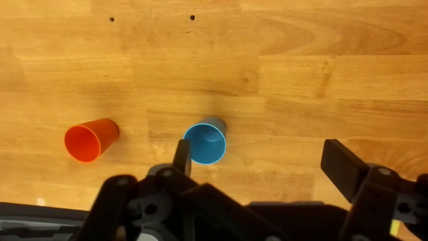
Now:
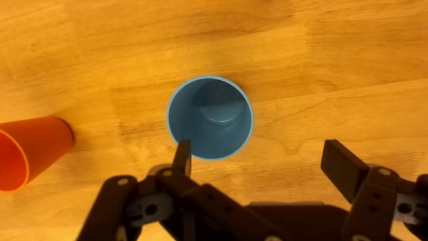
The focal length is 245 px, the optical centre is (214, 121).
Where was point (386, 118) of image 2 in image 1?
[300, 154]
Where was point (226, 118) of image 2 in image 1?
[214, 139]
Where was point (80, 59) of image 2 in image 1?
[133, 89]
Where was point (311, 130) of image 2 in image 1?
[260, 154]
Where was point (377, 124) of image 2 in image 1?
[296, 156]
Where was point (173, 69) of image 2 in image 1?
[187, 106]
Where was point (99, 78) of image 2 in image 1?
[142, 102]
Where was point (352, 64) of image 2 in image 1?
[286, 123]
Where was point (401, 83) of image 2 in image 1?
[310, 137]
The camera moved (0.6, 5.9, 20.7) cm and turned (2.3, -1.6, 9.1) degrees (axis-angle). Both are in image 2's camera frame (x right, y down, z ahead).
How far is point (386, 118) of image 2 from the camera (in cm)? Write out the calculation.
In image 1: (300, 154)
Lens distortion: small
With the camera's turn undone = (300, 154) rotated by (-2.3, 1.6, -9.1) degrees = (313, 150)
Parallax in x = 313 - 386 = -73 px
Pixels from centre = 313 - 214 = 99 px
Depth = (focal length · move right - pixels from centre · move ahead) / parallax = (245 · 0.6 - 99 · 20.7) / (-73) = (147 - 2049.3) / (-73) = -1902.3 / (-73) = 26.1 cm
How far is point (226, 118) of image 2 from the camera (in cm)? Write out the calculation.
In image 1: (214, 139)
Lens distortion: small
With the camera's turn undone = (214, 139) rotated by (-2.3, 1.6, -9.1) degrees = (224, 148)
Parallax in y = 148 - 118 = 30 px
Pixels from centre = 148 - 121 = 27 px
Depth = (focal length · move down - pixels from centre · move ahead) / parallax = (245 · 5.9 - 27 · 20.7) / 30 = (1445.5 - 558.9) / 30 = 886.6 / 30 = 29.6 cm
